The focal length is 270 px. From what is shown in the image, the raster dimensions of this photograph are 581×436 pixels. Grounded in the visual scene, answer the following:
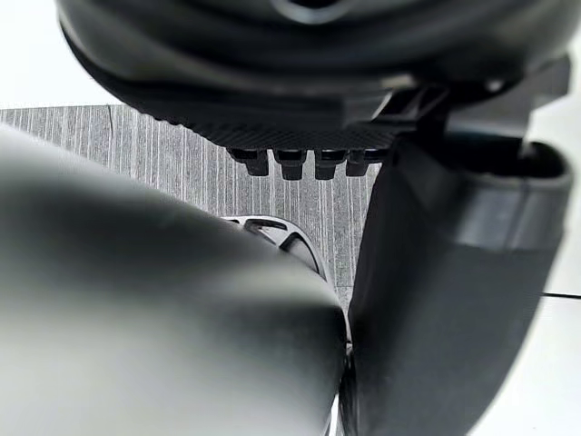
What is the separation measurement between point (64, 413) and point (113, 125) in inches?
28.91

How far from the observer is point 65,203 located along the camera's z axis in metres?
0.047

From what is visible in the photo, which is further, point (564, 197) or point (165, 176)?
point (165, 176)

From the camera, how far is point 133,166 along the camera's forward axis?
594 millimetres

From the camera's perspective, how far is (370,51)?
0.138 ft

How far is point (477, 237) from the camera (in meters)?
0.040

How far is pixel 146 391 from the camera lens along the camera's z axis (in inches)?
1.75

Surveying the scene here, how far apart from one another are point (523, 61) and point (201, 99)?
0.179 feet

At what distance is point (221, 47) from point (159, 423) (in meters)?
0.062

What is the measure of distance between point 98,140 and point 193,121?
27.89 inches

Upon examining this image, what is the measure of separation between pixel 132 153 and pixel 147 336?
0.678 meters

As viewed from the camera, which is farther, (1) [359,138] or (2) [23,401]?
(1) [359,138]

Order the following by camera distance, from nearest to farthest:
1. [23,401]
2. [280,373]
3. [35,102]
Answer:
[23,401] < [280,373] < [35,102]

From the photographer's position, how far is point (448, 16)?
0.126ft

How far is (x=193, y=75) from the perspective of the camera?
0.156 feet

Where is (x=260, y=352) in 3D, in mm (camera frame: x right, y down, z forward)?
(-9, 27, 59)

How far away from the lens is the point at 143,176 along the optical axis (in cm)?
59.1

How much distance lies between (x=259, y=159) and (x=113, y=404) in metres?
0.101

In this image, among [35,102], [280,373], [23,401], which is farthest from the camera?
[35,102]

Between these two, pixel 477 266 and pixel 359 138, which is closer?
pixel 477 266

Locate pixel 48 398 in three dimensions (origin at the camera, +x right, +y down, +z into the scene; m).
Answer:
(-0.036, 0.023, 0.037)

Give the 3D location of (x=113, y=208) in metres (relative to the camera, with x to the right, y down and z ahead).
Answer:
(-0.037, -0.004, 0.052)

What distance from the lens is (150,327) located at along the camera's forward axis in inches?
1.89
